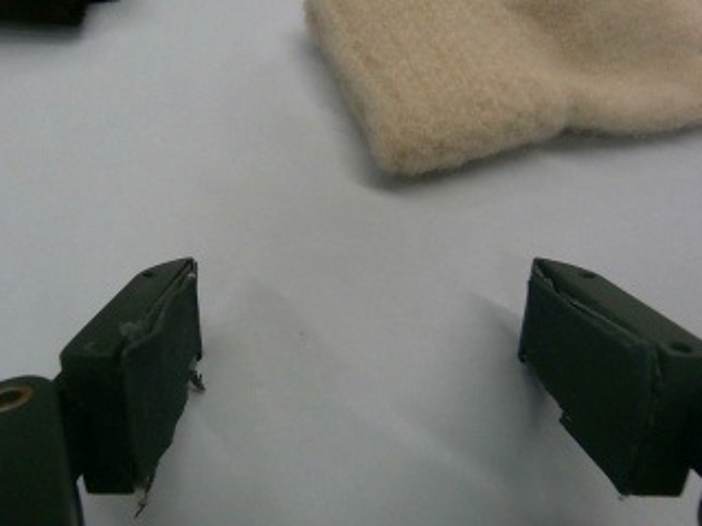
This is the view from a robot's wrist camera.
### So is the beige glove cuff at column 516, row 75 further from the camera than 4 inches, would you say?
yes

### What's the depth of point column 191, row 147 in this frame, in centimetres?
13.4 centimetres or so.

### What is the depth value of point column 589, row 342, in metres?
0.073 metres, roughly.

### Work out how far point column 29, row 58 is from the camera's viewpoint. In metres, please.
Point column 29, row 58 sits about 0.149 metres away.

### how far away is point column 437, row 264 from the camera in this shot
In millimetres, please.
Depth: 119 millimetres.

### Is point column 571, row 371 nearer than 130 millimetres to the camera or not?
yes

